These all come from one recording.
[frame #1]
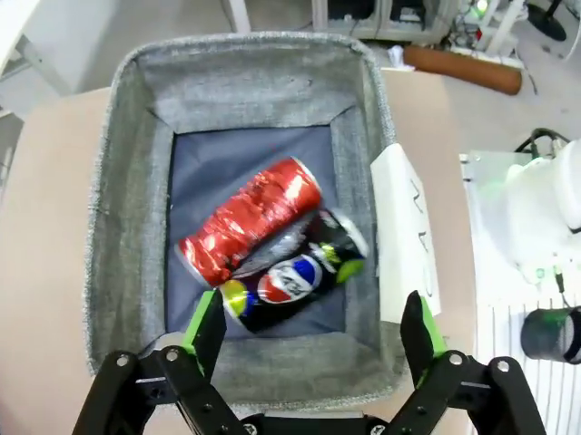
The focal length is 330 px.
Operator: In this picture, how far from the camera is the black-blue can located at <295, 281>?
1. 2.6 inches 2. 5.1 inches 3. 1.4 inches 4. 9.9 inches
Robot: 4
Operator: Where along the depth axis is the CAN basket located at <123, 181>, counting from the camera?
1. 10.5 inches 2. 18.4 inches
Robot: 1
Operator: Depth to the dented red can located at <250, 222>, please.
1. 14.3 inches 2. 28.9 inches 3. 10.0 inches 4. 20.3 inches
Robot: 3
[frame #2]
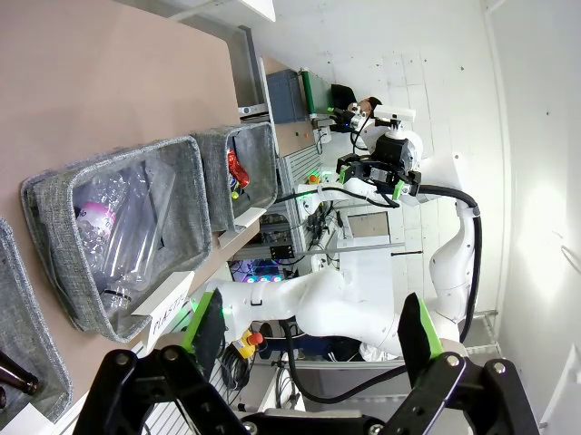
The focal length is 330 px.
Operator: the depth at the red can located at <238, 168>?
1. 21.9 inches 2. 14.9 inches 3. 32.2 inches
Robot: 3
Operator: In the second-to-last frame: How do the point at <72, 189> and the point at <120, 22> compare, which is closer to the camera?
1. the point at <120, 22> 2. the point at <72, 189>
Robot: 2
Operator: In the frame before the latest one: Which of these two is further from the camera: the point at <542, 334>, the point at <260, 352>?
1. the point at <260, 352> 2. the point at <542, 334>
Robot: 2
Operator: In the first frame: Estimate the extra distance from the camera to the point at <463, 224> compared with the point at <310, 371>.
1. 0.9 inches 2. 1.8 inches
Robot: 2
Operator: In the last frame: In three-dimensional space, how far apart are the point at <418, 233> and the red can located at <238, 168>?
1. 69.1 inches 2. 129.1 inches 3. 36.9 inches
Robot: 2
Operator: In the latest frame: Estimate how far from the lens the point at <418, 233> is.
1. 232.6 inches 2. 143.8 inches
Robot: 2
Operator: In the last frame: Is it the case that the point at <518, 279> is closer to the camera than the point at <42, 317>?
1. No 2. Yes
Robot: 1
